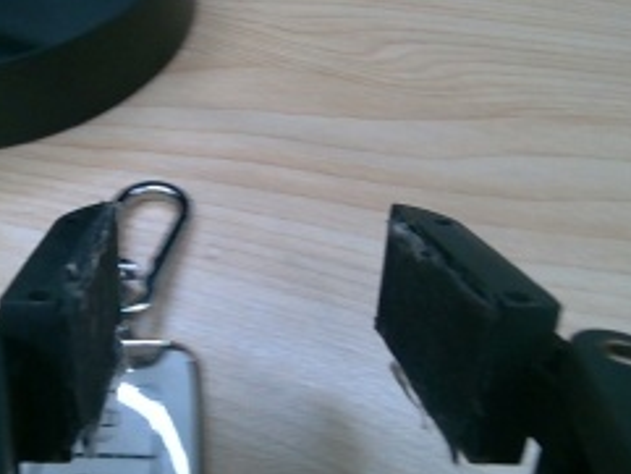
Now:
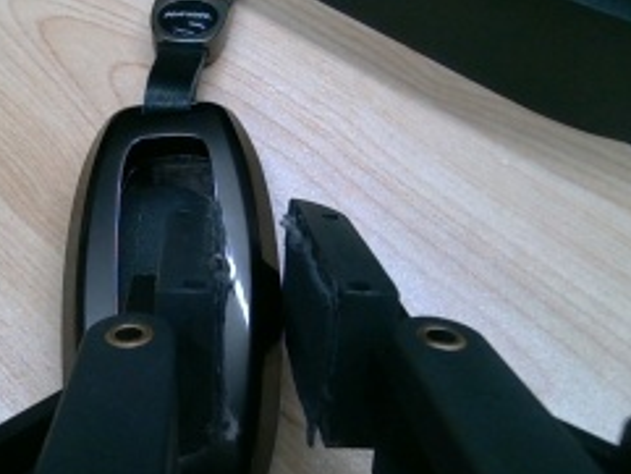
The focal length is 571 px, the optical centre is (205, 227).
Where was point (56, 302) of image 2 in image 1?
out of view
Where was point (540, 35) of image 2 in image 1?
out of view
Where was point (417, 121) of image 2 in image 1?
out of view
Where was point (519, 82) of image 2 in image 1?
out of view
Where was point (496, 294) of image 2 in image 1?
out of view
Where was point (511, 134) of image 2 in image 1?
out of view
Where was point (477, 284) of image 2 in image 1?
out of view
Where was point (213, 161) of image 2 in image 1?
out of view
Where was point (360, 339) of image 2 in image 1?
on the gripper
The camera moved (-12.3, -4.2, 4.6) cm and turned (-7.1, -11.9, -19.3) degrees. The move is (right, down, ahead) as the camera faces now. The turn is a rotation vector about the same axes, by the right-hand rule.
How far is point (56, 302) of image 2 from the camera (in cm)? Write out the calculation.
In image 1: out of view, so can't triangulate
Estimated depth ≈ 11.9 cm
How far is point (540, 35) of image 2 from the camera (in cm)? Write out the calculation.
In image 1: out of view, so can't triangulate
Estimated depth ≈ 12.5 cm
